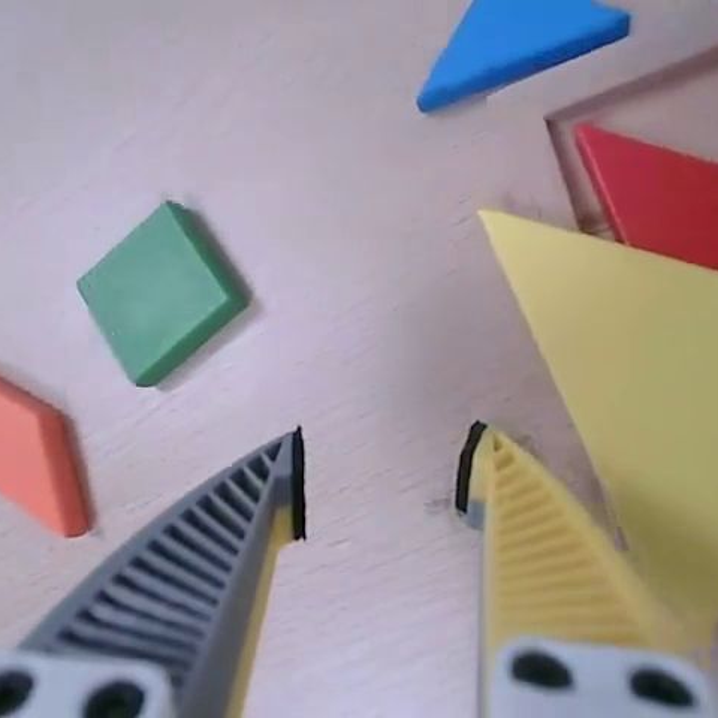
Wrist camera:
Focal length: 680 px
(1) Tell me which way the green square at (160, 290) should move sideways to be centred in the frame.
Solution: right
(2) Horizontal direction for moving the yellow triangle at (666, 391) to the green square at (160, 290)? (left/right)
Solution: left
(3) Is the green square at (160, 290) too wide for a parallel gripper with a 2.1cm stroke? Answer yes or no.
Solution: yes
